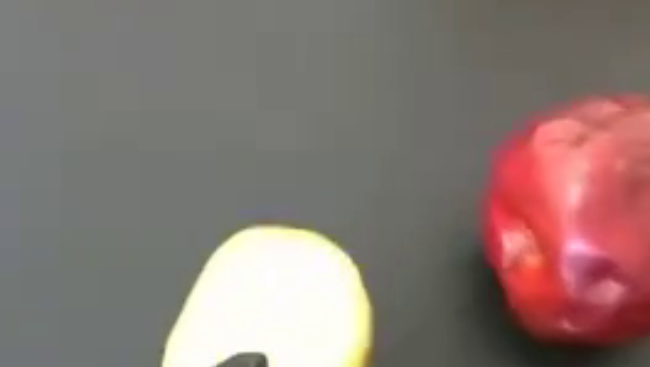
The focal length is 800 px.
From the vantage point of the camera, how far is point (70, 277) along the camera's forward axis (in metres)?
0.248

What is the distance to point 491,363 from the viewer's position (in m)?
0.241

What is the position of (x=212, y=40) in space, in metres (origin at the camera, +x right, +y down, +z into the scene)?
(-0.039, -0.051, 0.304)

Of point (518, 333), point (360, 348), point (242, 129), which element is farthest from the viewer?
point (242, 129)

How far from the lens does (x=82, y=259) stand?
25.2cm

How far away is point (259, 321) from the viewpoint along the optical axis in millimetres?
200

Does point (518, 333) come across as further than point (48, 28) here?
No

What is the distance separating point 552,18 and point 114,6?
17.0 centimetres

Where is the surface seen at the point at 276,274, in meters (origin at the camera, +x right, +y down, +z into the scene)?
(-0.011, 0.023, 0.207)

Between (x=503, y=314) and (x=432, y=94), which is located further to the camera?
(x=432, y=94)

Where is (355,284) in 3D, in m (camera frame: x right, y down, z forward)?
(0.009, 0.027, 0.213)

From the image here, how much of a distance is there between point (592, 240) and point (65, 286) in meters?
0.152

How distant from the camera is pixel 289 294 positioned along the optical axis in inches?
8.01

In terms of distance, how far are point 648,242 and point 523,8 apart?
0.161 m

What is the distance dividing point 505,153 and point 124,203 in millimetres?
121

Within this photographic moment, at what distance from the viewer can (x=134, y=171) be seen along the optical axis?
0.886 ft

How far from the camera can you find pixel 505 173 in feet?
0.721

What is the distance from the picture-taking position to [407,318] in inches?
9.77

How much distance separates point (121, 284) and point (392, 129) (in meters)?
0.106

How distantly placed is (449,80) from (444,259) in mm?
78

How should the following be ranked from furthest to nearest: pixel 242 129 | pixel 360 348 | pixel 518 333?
pixel 242 129 → pixel 518 333 → pixel 360 348

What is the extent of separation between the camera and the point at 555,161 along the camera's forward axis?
208mm

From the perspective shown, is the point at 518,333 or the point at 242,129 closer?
the point at 518,333
